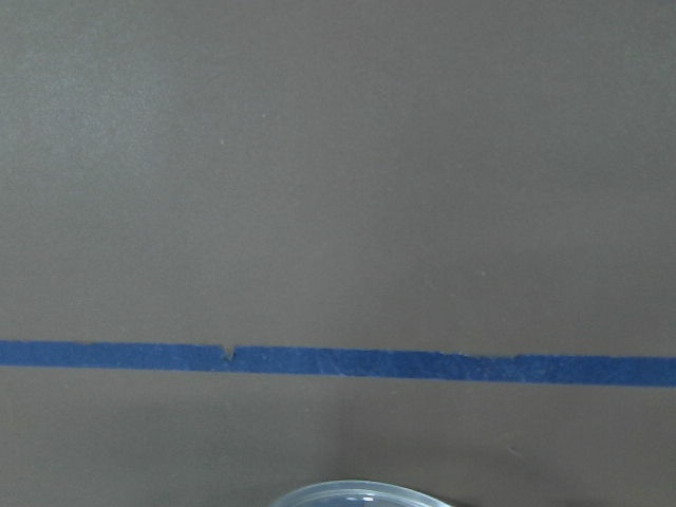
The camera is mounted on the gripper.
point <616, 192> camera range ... 0.163 meters.
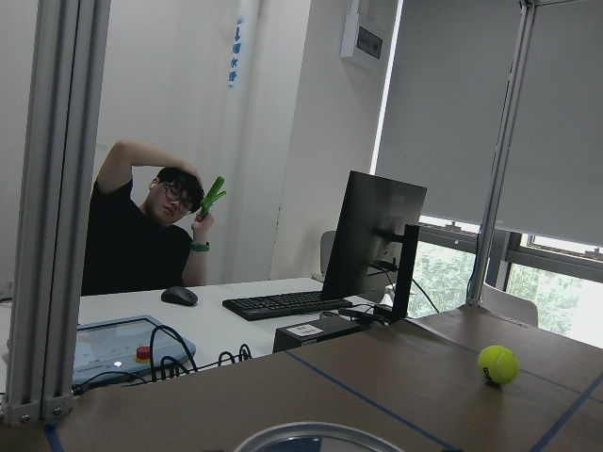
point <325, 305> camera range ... 1.415 meters.
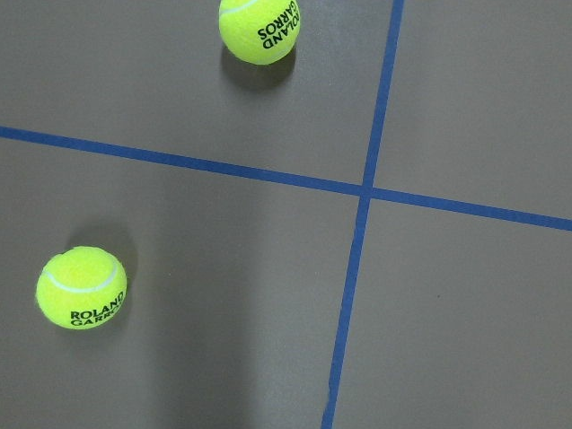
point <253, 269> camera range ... 0.385 meters.
